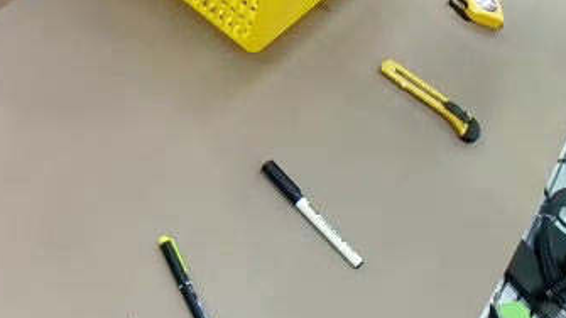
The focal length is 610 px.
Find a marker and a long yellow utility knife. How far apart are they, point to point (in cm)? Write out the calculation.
Marker: pixel (276, 175), depth ≈ 60.3 cm
Long yellow utility knife: pixel (467, 129), depth ≈ 71.3 cm
Offset across the image ≈ 23.5 cm
Depth offset = 71.3 - 60.3 = 11.0 cm
Straight-line distance = √(offset across the image² + depth offset²) = √(23.5² + 11.0²) = 25.9 cm
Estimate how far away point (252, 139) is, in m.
0.63
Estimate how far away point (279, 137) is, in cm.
63.6
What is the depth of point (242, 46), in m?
0.66
